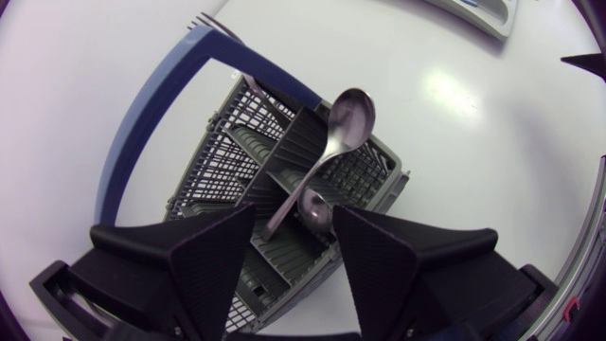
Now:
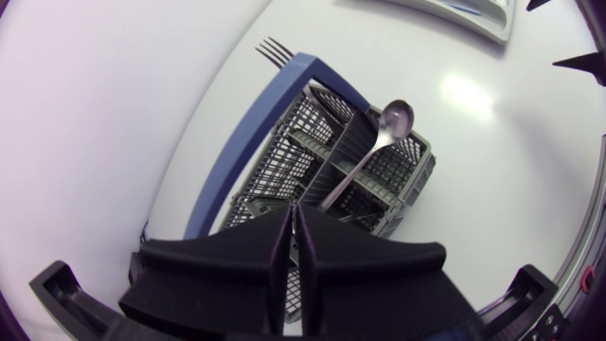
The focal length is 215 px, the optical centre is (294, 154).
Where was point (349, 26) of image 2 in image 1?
[325, 6]
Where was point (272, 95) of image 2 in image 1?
[146, 91]
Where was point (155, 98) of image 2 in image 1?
[119, 82]
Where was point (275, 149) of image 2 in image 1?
[212, 148]
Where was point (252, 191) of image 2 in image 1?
[189, 195]
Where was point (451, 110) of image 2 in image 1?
[436, 111]
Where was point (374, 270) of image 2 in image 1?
on the gripper
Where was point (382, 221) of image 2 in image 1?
[326, 260]
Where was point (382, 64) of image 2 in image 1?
[356, 51]
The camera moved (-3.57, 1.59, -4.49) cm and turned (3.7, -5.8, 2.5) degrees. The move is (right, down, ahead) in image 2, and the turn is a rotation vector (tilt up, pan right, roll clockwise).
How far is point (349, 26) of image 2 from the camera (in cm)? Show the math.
In image 1: (325, 6)
Lens distortion: too large to triangulate
Depth: about 35.3 cm
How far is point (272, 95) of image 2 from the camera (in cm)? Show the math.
In image 1: (146, 91)
Lens distortion: too large to triangulate
Depth: about 11.3 cm
